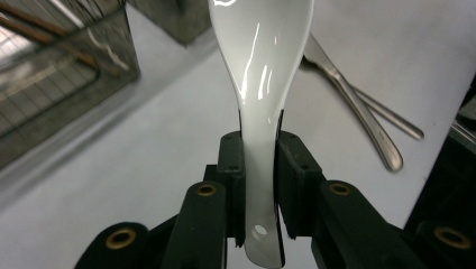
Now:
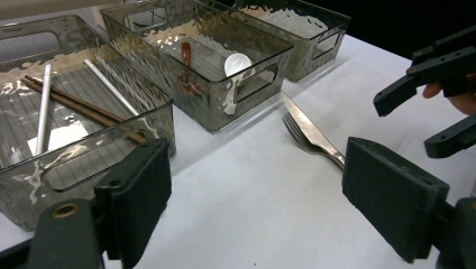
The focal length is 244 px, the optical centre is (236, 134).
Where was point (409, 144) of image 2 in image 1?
[407, 57]
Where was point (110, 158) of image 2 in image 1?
[51, 86]
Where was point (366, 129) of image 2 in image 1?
[365, 39]
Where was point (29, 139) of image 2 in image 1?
out of view
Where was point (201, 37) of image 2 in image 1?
out of view
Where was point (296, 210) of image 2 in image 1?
hidden
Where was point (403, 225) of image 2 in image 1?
on the gripper
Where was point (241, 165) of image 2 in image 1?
[225, 88]
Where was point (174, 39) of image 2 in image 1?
out of view
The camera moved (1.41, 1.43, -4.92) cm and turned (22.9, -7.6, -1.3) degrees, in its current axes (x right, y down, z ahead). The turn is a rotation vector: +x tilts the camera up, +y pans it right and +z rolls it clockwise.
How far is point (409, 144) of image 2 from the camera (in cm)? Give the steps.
Same point in image 1: (407, 57)
Lens distortion: small
Without the rotation = (407, 57) rotated by (-22.9, 7.6, 1.3) degrees = (452, 159)
Disparity in x = 452 − 409 = 43 px
Pixels from centre = 452 − 236 = 216 px
Depth = (focal length × move right − pixels from centre × move ahead) / disparity = (244 × 1.41 − 216 × (-4.92)) / 43 = (344.04 − (-1062.72)) / 43 = 1406.76 / 43 = 32.7 cm
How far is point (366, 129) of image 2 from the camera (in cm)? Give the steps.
Same point in image 1: (365, 39)
Lens distortion: small
Without the rotation = (365, 39) rotated by (-22.9, 7.6, 1.3) degrees = (400, 141)
Disparity in x = 400 − 366 = 34 px
Pixels from centre = 400 − 236 = 164 px
Depth = (focal length × move right − pixels from centre × move ahead) / disparity = (244 × 1.41 − 164 × (-4.92)) / 34 = (344.04 − (-806.88)) / 34 = 1150.92 / 34 = 33.9 cm
